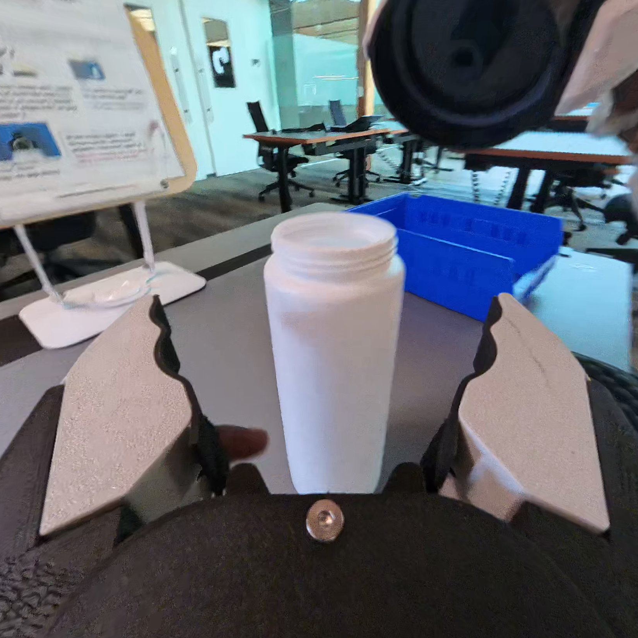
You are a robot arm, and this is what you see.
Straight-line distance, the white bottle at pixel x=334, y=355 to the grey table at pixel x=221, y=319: 327 mm.
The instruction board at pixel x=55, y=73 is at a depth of 361 mm.
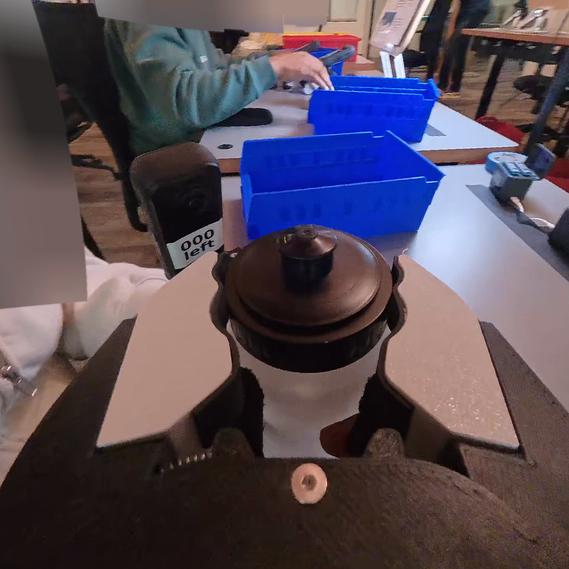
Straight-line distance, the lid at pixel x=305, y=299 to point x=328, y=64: 992 mm.
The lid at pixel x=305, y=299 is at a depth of 105 mm.
